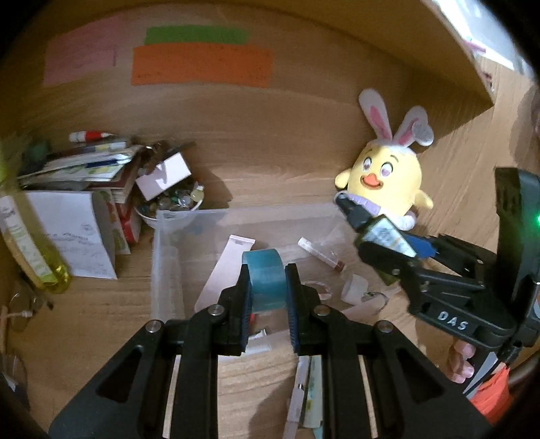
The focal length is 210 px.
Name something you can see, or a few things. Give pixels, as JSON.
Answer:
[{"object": "yellow-green bottle", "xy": [30, 243]}, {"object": "clear plastic bin", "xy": [169, 236]}]

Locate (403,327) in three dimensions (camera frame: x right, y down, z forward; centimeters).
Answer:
(19.4, 15.8, 22.9)

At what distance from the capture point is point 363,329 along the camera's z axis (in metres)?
0.067

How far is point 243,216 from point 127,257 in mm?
182

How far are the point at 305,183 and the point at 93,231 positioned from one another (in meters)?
0.382

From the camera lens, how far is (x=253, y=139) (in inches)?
12.97

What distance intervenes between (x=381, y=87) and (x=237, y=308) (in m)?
0.456

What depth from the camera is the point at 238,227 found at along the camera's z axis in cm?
26.8

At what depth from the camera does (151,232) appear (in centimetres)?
28.8

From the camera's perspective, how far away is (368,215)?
170 millimetres

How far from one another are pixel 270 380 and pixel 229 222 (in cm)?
19.2

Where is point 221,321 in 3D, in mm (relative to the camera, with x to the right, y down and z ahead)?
(-19, 38, 70)

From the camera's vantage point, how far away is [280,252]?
1.018 ft

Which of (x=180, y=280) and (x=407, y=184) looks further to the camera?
(x=407, y=184)

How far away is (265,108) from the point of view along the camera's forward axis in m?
0.300

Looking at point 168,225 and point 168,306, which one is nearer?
point 168,306

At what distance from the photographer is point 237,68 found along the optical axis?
0.243m

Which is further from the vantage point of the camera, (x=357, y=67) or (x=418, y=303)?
(x=357, y=67)
